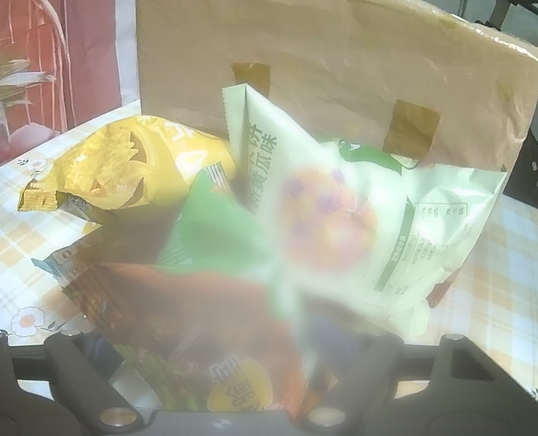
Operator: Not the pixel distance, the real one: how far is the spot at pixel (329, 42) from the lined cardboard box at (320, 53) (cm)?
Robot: 1.0 centimeters
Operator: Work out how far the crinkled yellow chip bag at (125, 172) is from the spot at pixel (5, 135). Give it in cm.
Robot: 42.1 centimeters
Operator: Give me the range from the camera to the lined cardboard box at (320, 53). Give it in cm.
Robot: 20.0 centimeters
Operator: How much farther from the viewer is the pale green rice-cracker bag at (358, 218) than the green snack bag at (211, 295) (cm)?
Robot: 6.1 centimeters
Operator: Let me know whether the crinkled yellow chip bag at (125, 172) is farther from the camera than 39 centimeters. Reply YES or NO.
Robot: NO
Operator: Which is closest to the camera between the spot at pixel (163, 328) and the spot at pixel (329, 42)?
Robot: The spot at pixel (163, 328)
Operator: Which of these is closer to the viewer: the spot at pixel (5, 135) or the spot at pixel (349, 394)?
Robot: The spot at pixel (349, 394)
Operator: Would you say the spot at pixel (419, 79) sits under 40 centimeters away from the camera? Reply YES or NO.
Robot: YES
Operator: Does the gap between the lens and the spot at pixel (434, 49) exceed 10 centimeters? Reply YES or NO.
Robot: YES
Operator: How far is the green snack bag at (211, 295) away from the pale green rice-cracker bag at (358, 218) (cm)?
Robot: 8.8 centimeters
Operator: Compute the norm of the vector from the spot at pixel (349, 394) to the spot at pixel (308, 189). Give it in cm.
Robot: 11.6 centimeters
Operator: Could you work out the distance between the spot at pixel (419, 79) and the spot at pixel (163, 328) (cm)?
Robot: 18.5 centimeters
